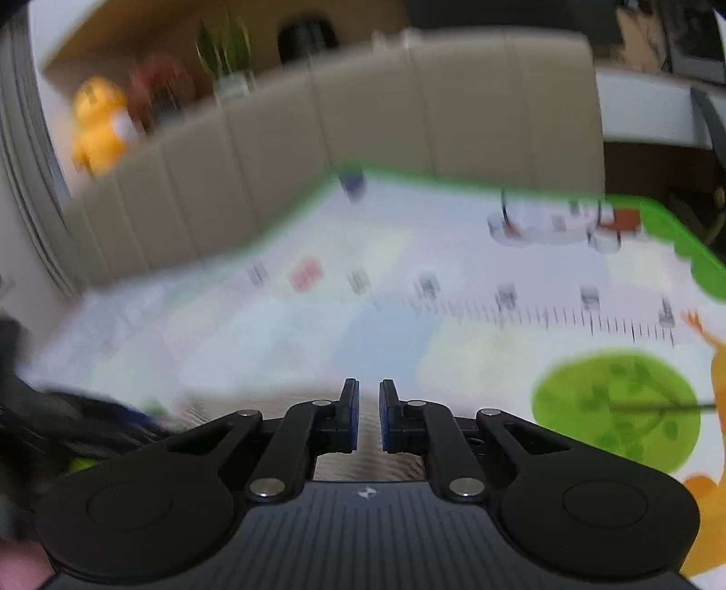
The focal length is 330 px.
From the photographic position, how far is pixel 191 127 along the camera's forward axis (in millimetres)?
569

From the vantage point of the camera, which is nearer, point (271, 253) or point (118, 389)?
point (118, 389)

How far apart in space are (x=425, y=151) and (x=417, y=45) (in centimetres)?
20.5

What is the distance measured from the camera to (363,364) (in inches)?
13.32

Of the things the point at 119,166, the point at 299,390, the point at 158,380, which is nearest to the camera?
the point at 299,390

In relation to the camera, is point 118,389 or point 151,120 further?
point 151,120

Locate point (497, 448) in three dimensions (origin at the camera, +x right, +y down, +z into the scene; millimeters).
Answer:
(31, 32, 71)

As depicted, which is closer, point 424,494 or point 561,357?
point 424,494

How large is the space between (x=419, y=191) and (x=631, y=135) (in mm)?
527

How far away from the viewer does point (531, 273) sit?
1.264 ft

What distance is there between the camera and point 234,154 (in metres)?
0.596

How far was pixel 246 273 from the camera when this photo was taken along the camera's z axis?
0.569 meters

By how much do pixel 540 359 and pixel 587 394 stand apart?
2.29 inches

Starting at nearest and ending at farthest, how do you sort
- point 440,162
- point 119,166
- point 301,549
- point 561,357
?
point 301,549 → point 561,357 → point 440,162 → point 119,166

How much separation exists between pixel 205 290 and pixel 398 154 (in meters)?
0.426

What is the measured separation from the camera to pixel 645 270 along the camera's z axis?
326 millimetres

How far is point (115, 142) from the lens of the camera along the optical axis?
723mm

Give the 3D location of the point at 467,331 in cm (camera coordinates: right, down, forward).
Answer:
(10.3, 2.1, 33.9)

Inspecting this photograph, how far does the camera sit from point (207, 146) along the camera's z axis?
590 mm

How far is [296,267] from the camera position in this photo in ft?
1.804

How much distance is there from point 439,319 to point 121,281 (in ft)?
3.080

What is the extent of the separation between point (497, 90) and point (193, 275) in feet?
2.346

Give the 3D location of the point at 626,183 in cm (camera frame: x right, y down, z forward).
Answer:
(57.2, -28.0, 54.5)
